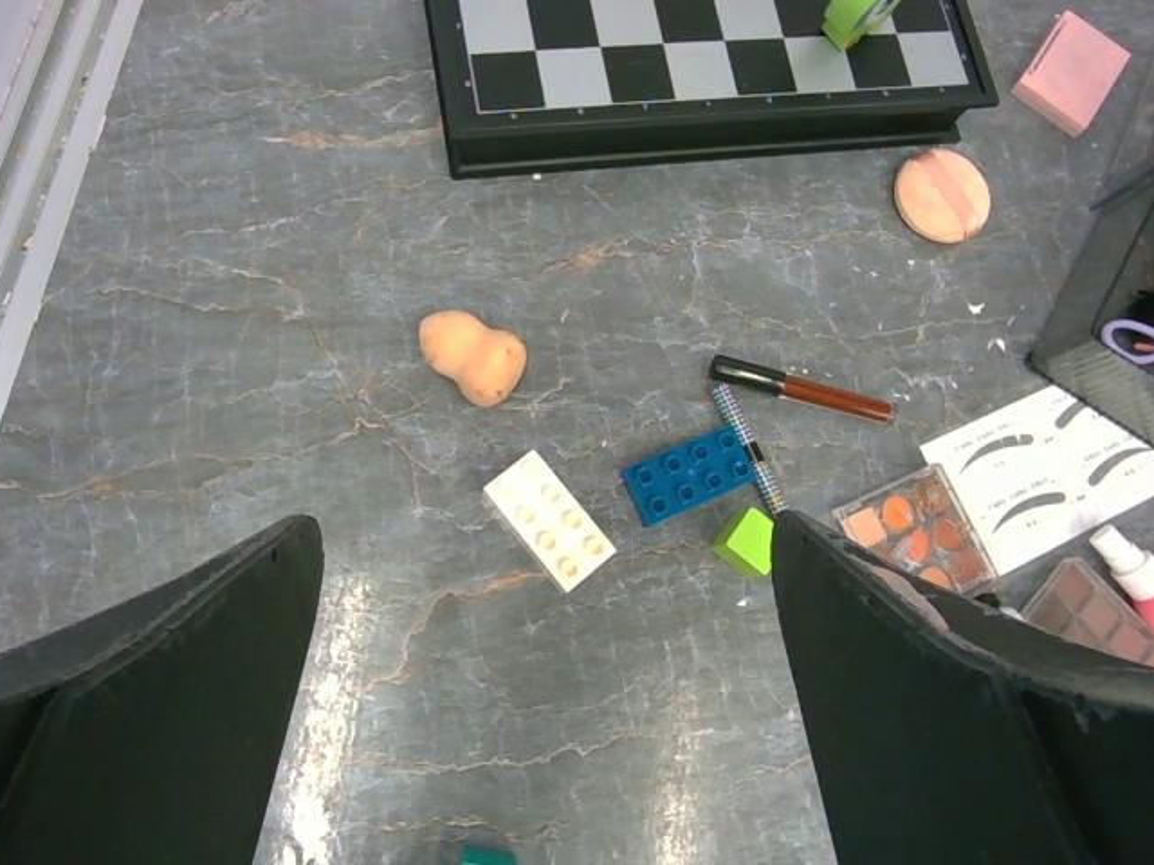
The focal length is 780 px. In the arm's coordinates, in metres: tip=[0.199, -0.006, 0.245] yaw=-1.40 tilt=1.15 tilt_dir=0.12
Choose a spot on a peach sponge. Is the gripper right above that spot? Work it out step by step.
Peach sponge: pixel (475, 357)
Going straight down, the gripper lands at: (488, 601)
Error right in the picture ≈ -0.009 m
Error up in the picture ≈ 0.111 m
Picture right, in the arm's axes = (cos(yaw), sin(yaw)) = (cos(-1.40), sin(-1.40)) = (0.170, -0.985)
Picture up, in the arm's axes = (-sin(yaw), cos(yaw)) = (0.985, 0.170)
Move = error right * picture right + error up * picture up = -0.009 * (0.170, -0.985) + 0.111 * (0.985, 0.170) = (0.108, 0.028) m
New position = tip + move = (0.199, -0.006) + (0.108, 0.028) = (0.307, 0.022) m
Length of the move = sqrt(0.108^2 + 0.028^2) = 0.112 m
Lined up (within 0.02 m)? 0.112 >= 0.02, so no
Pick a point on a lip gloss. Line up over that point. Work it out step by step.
Lip gloss: pixel (805, 388)
Going straight down, the gripper lands at: (488, 601)
Error right in the picture ≈ 0.166 m
Error up in the picture ≈ 0.110 m
Picture right, in the arm's axes = (cos(yaw), sin(yaw)) = (cos(-1.40), sin(-1.40)) = (0.170, -0.985)
Picture up, in the arm's axes = (-sin(yaw), cos(yaw)) = (0.985, 0.170)
Move = error right * picture right + error up * picture up = 0.166 * (0.170, -0.985) + 0.110 * (0.985, 0.170) = (0.137, -0.145) m
New position = tip + move = (0.199, -0.006) + (0.137, -0.145) = (0.336, -0.151) m
Length of the move = sqrt(0.137^2 + (-0.145)^2) = 0.199 m
Lined up to begin with (within 0.02 m)? 0.199 >= 0.02, so no
